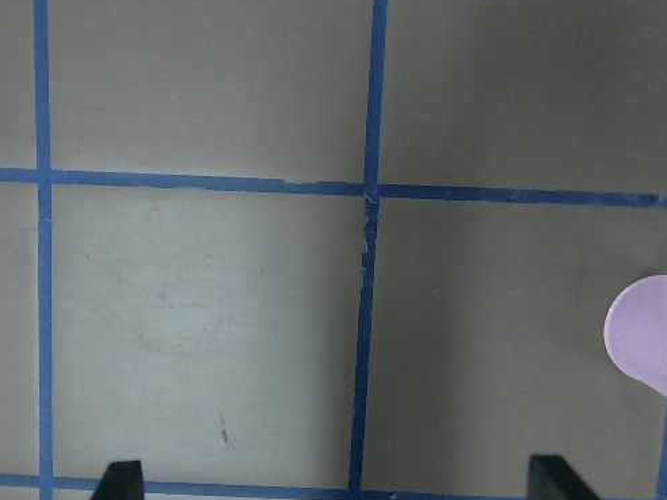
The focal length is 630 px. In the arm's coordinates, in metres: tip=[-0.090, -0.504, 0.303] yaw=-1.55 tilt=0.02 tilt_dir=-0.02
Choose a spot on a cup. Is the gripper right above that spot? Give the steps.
Cup: pixel (660, 319)
Going straight down, the gripper lands at: (302, 284)
Offset right in the picture ≈ 0.230 m
Offset up in the picture ≈ -0.017 m
Picture right, in the arm's axes = (cos(yaw), sin(yaw)) = (cos(-1.55), sin(-1.55)) = (0.021, -1.000)
Picture up, in the arm's axes = (-sin(yaw), cos(yaw)) = (1.000, 0.021)
Move = offset right × picture right + offset up × picture up = 0.230 × (0.021, -1.000) + (-0.017) × (1.000, 0.021) = (-0.012, -0.230) m
Target = tip + move = (-0.090, -0.504) + (-0.012, -0.230) = (-0.102, -0.734) m
Length of the move = √((-0.012)² + (-0.230)²) = 0.230 m
Lined up (within 0.02 m)? 0.230 ≥ 0.02, so no
